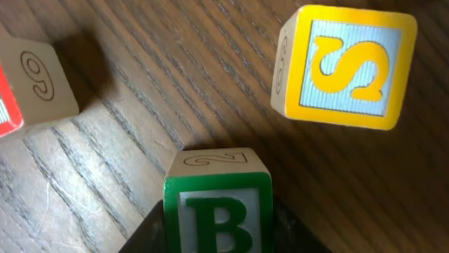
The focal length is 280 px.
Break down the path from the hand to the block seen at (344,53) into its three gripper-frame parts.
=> Right: 3.4 cm, up: 5.6 cm, forward: 0.0 cm
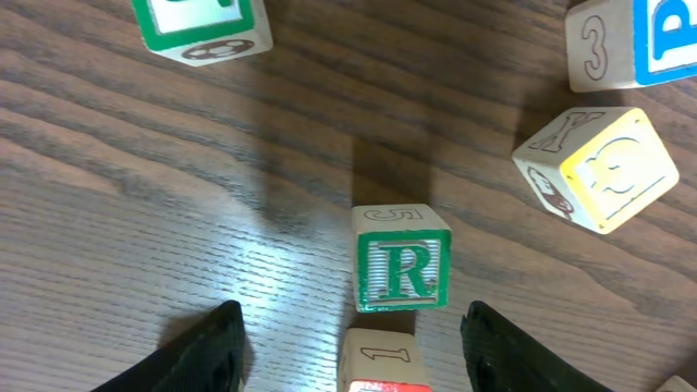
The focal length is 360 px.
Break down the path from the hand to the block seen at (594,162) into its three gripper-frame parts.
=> Right: 7.5 cm, up: 3.4 cm, forward: 3.0 cm
